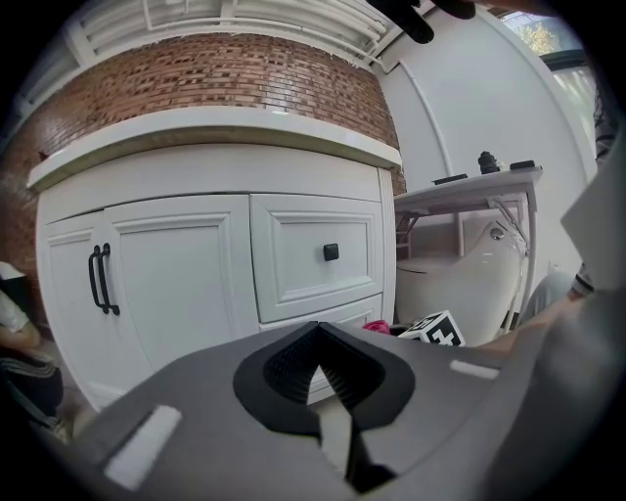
- Say the depth of the cabinet @ <177, 285>. In inches, please.
- 7.2 inches
- Say the depth of point <439, 267>. In inches, please.
- 20.3 inches
- Say the depth of point <410, 281>. In inches, please.
- 24.9 inches
